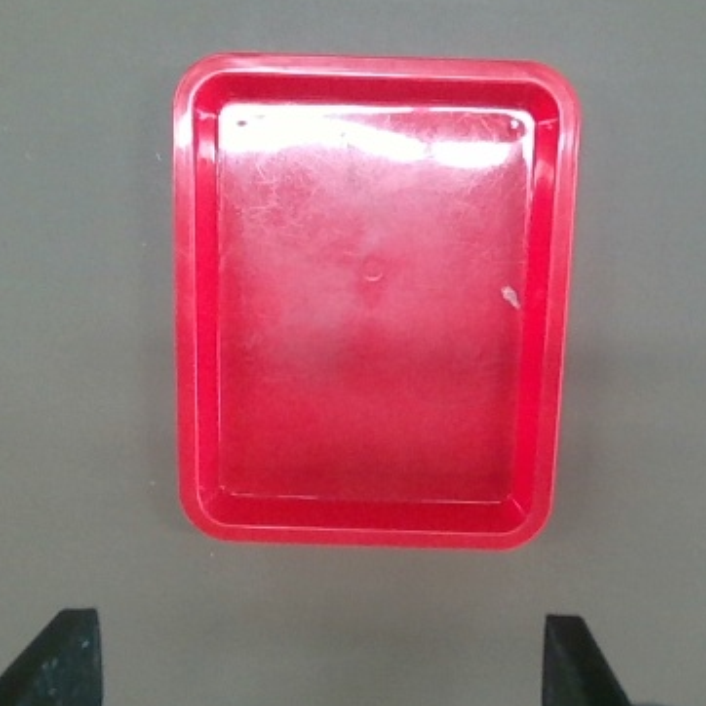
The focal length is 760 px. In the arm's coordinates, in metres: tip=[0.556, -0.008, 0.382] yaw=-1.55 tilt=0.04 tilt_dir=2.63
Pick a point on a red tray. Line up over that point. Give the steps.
Red tray: pixel (377, 207)
Going straight down, the gripper lands at: (369, 359)
Error right in the picture ≈ 0.006 m
Error up in the picture ≈ 0.107 m
Picture right, in the arm's axes = (cos(yaw), sin(yaw)) = (cos(-1.55), sin(-1.55)) = (0.021, -1.000)
Picture up, in the arm's axes = (-sin(yaw), cos(yaw)) = (1.000, 0.021)
Move = error right × picture right + error up × picture up = 0.006 × (0.021, -1.000) + 0.107 × (1.000, 0.021) = (0.107, -0.004) m
New position = tip + move = (0.556, -0.008) + (0.107, -0.004) = (0.663, -0.012) m
Length of the move = √(0.107² + (-0.004)²) = 0.107 m
Already lined up (within 0.02 m)? 0.107 ≥ 0.02, so no
